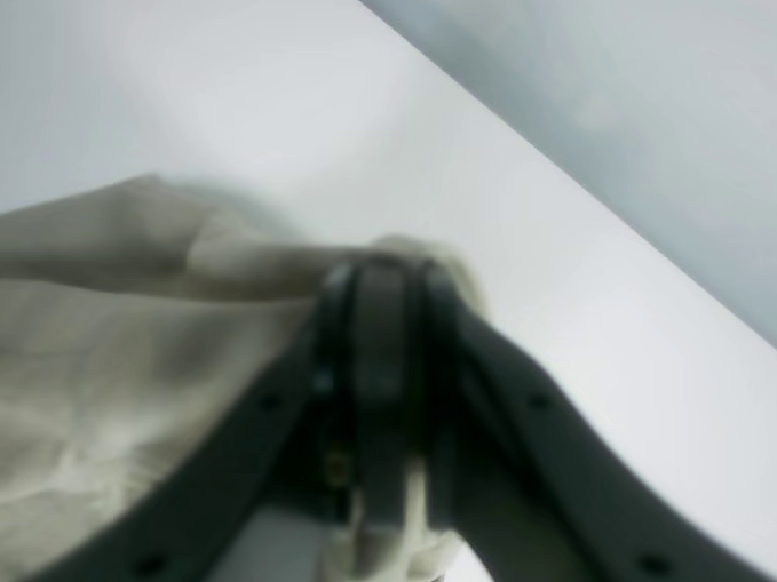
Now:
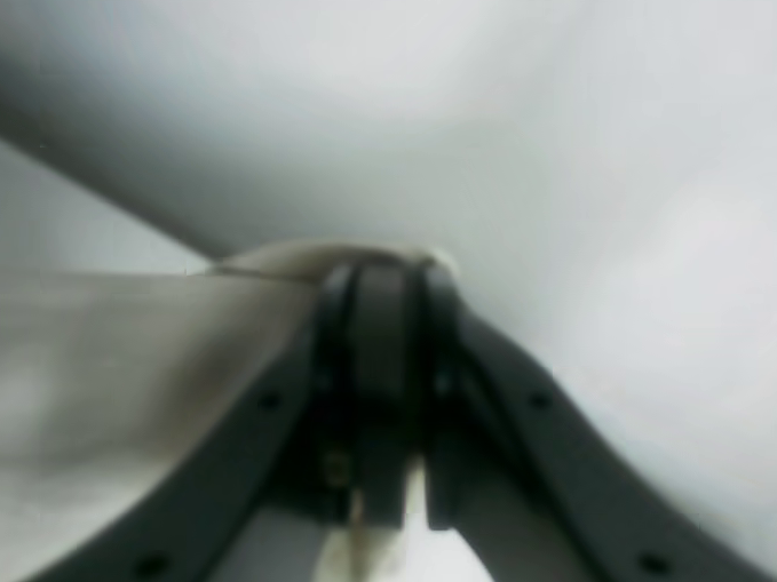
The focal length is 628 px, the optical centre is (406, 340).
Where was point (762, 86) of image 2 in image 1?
out of view
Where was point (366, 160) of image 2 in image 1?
out of view
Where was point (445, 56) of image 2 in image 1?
out of view
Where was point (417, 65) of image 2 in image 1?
out of view
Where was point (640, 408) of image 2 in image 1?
out of view
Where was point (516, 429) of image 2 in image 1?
on the gripper
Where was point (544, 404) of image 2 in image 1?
on the gripper
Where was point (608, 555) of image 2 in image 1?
on the gripper
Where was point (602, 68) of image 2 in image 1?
out of view
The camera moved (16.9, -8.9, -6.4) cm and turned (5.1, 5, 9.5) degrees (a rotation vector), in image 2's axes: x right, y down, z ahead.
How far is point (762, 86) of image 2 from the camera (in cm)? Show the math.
Same point in image 1: out of view, so can't triangulate
Estimated depth ≈ 41.8 cm
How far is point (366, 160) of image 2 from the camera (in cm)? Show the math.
Same point in image 1: out of view, so can't triangulate
Estimated depth ≈ 59.5 cm
